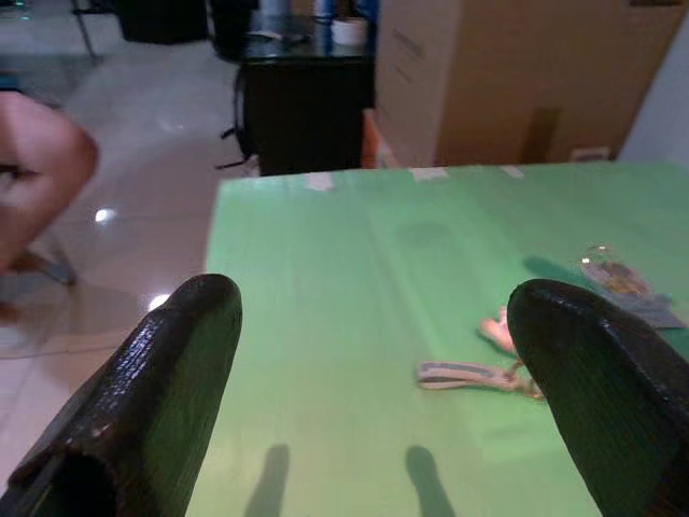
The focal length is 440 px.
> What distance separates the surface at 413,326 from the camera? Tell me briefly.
13.1in.
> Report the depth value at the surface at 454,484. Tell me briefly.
Roughly 9.4in from the viewpoint.
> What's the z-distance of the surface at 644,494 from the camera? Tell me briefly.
It's about 2.4in away.
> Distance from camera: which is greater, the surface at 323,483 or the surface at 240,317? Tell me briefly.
The surface at 323,483, by depth.
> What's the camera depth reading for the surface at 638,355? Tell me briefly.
About 2.6in.
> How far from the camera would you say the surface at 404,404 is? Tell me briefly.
It's about 10.9in away.
